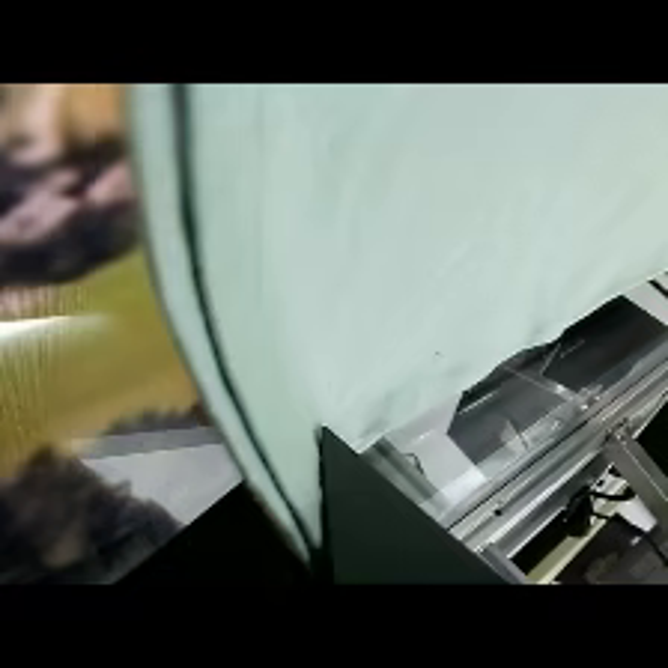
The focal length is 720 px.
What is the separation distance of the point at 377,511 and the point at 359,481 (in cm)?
1.4

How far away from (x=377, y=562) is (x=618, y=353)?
0.365 m

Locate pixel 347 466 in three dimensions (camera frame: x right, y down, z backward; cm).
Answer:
(0.7, 2.4, -14.4)

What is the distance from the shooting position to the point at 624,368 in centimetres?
43.4

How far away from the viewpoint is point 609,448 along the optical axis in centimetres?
52.6

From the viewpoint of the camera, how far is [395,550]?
10.9 centimetres

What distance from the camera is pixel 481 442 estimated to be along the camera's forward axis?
36.1 centimetres

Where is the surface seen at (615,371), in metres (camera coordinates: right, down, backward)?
(0.182, 0.015, -0.428)

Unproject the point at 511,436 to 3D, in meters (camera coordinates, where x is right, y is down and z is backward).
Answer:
(0.106, 0.048, -0.380)

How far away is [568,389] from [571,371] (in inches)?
0.44

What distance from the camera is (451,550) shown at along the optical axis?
0.361 ft

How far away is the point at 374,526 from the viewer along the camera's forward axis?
4.62 inches

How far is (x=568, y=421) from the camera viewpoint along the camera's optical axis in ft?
1.410

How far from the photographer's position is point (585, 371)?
1.338 ft

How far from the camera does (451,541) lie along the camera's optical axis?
113 millimetres
